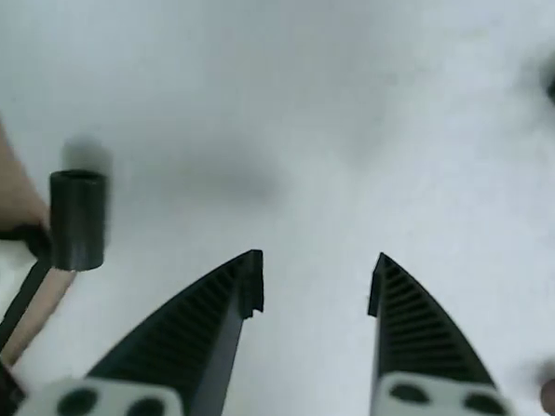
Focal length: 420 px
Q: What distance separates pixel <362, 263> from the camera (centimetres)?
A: 16.2 centimetres.
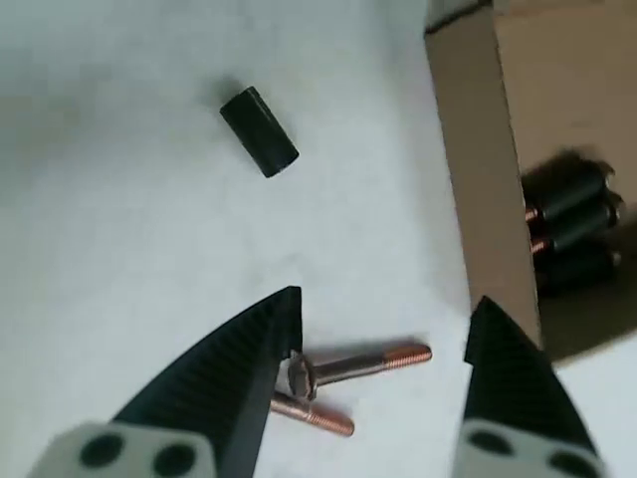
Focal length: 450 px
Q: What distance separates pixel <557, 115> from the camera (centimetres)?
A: 23.0 centimetres.
